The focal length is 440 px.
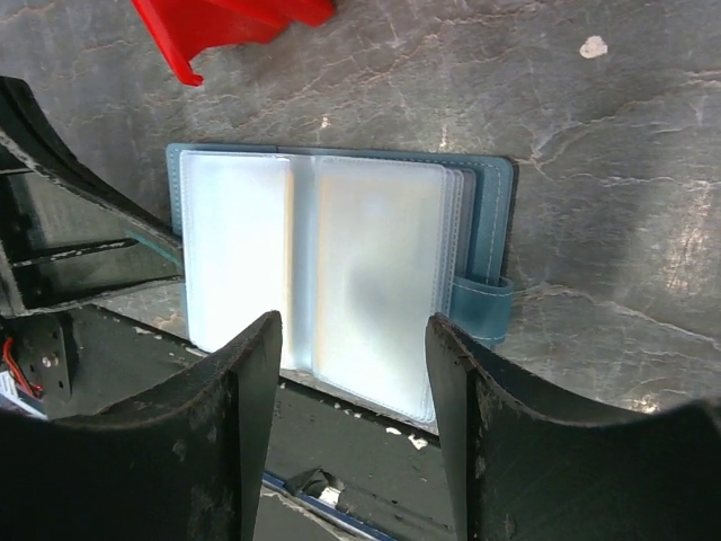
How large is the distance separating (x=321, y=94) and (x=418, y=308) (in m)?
0.10

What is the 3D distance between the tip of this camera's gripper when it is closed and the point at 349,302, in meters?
0.03

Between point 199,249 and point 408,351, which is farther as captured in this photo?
point 199,249

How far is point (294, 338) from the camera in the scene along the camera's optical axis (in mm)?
198

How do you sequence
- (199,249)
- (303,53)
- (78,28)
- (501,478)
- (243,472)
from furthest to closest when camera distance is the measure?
(78,28) > (199,249) > (303,53) > (243,472) > (501,478)

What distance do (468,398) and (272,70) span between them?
16.0cm

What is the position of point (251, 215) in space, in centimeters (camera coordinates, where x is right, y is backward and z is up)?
(-4.6, -19.1, 2.4)

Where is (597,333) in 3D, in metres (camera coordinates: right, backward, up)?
(0.081, -0.148, -0.021)

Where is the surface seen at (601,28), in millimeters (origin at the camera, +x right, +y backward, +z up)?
(72, -130, 73)

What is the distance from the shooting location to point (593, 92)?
135 millimetres

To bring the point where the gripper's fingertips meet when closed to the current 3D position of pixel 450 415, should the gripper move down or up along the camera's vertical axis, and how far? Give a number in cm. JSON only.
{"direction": "down", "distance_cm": 2.0}

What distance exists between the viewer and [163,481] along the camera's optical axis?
0.06 m

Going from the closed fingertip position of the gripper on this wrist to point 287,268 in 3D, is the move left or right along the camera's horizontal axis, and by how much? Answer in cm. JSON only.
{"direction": "left", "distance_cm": 2.8}

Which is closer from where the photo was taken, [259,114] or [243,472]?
[243,472]

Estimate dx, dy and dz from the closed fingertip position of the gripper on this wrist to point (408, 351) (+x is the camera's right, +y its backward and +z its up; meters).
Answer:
(0.021, -0.018, -0.012)

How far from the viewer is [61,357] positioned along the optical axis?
31.7 centimetres

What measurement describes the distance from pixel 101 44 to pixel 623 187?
26.5 cm

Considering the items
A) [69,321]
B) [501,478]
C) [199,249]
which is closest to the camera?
[501,478]

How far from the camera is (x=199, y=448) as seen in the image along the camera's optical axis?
73 millimetres

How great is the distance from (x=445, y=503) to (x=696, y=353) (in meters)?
0.12

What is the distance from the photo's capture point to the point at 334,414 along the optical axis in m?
0.21

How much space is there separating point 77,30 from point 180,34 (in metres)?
0.15

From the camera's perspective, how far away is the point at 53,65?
0.27m

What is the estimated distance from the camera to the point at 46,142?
0.20 metres

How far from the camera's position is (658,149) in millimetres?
130

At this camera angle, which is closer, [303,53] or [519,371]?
[519,371]
